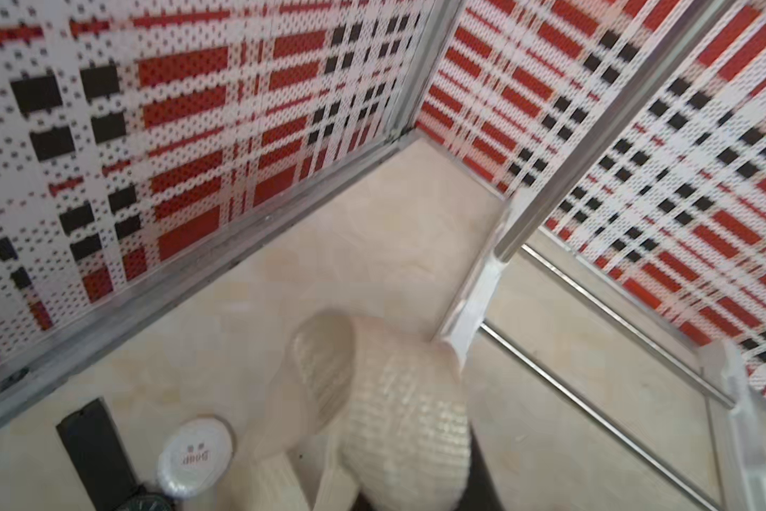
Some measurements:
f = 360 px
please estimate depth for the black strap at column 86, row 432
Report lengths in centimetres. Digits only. 24.2
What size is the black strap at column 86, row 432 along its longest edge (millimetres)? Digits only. 66
